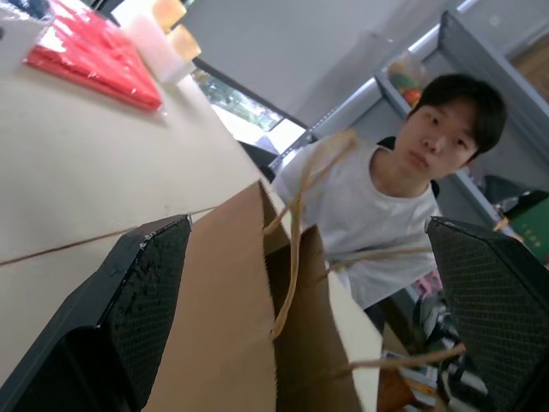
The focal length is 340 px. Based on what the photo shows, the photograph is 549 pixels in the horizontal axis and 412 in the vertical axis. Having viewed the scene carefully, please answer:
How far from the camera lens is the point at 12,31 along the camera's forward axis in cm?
28.2

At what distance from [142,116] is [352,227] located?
571mm

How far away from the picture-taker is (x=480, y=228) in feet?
0.273

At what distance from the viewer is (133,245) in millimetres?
71

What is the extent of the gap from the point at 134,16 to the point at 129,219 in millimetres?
410

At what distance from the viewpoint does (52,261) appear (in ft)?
0.778

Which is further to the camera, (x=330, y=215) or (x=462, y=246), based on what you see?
(x=330, y=215)

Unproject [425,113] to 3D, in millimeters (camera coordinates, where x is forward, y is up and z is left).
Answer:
(733, 199, -325)

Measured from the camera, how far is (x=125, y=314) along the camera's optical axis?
0.062m

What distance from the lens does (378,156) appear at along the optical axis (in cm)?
83.4

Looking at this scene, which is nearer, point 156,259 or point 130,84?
point 156,259

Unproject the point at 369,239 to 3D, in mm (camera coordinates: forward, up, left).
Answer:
(847, -85, -232)

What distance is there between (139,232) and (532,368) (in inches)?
3.33

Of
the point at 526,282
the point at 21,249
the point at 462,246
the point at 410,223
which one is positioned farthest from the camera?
the point at 410,223

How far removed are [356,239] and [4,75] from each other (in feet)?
2.431

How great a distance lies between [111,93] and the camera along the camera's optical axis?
16.83 inches

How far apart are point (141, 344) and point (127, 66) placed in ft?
1.653

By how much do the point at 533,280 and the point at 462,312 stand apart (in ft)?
0.080

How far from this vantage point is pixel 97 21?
0.487m

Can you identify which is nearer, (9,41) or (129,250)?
(129,250)

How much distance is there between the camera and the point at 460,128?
70.2cm

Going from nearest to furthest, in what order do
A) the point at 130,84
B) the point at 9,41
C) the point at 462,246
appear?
the point at 462,246
the point at 9,41
the point at 130,84

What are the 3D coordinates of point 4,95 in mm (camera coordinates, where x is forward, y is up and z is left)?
(293, 96, 239)
